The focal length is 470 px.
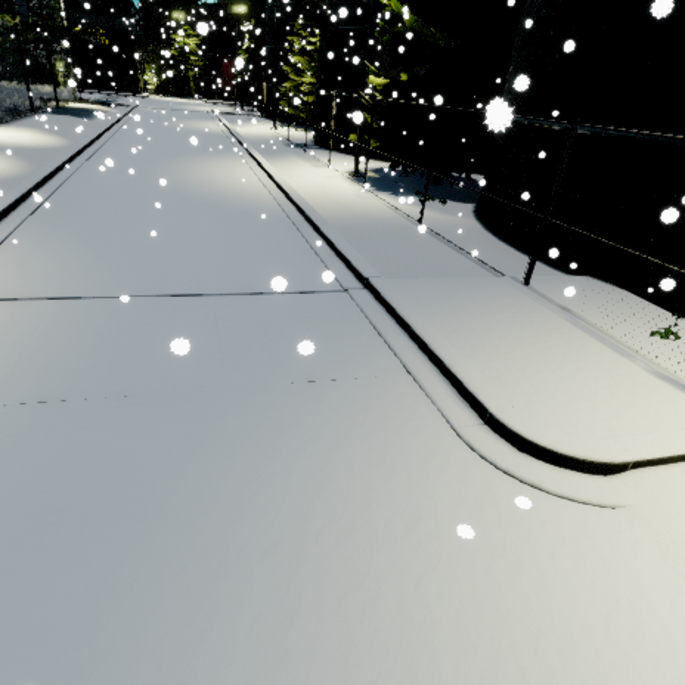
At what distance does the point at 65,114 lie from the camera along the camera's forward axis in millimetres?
33899

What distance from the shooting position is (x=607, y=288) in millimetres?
9968

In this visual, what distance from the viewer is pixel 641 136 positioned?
9391 millimetres

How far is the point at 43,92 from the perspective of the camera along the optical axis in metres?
35.4

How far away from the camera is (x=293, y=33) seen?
4208 cm

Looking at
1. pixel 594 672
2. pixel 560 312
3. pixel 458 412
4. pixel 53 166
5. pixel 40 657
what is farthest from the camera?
pixel 53 166

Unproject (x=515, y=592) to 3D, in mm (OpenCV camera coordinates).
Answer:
(1379, 1998, 3704)

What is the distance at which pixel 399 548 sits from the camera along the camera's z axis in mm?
3959

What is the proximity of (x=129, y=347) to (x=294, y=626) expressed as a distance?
4.59m

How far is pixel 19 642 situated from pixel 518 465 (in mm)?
4516

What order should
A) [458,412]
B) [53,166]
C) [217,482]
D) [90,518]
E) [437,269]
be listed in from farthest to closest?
[53,166] → [437,269] → [458,412] → [217,482] → [90,518]

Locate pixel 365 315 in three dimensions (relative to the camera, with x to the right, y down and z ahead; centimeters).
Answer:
(39, -45, 813)

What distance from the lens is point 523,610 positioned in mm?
3574

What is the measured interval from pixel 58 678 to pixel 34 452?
2340mm

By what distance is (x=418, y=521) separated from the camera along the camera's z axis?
4.25m

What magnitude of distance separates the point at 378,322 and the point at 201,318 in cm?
287

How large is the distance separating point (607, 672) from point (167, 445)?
417cm

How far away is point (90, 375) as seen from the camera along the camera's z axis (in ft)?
19.0

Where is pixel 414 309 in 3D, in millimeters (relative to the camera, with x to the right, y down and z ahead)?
(1185, -536, 7921)

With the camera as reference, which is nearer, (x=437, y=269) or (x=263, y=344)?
(x=263, y=344)

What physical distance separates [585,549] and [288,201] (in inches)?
532

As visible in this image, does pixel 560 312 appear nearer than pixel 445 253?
Yes
